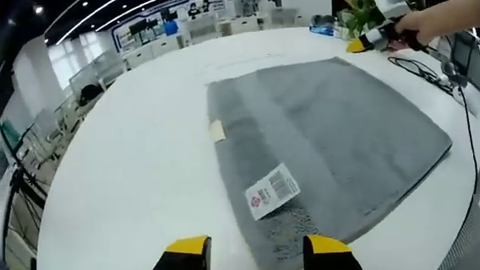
The span of the small tag @ x=276, y=187 along its longest direction is 4.9 centimetres.
